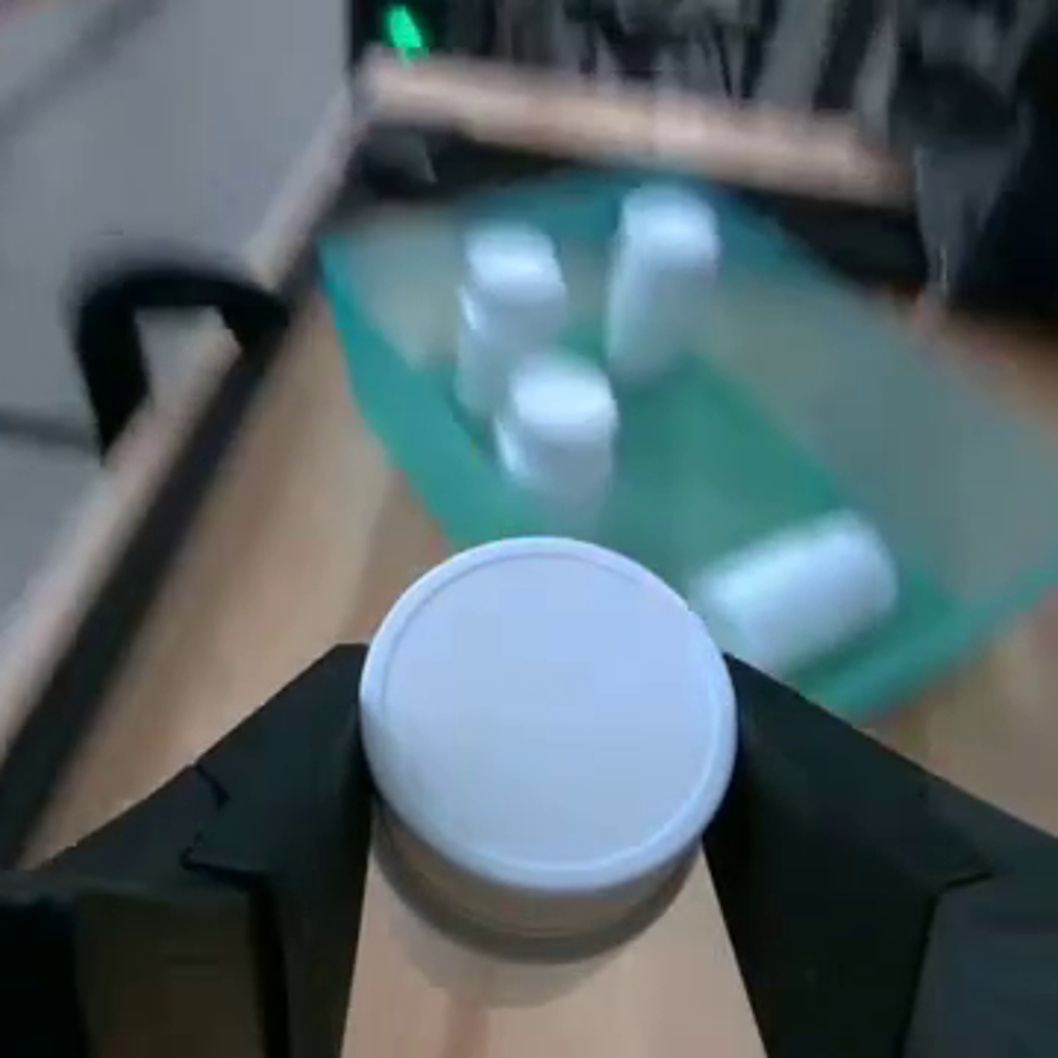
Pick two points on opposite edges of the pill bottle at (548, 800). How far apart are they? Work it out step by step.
True size ≈ 4.1 cm
Opposite edges: (548, 539), (548, 953)
Size in the image = 953 - 539 = 414 px
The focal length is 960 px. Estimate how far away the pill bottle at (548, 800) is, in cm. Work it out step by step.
Depth = focal length × true size / size in the image = 960 × 4.1 / 414 = 9.5 cm
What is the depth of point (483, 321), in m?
0.382
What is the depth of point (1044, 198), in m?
0.464
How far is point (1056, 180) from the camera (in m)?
0.457
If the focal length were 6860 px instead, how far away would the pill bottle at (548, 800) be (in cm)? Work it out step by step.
Depth = focal length × true size / size in the image = 6860 × 4.1 / 414 = 67.9 cm
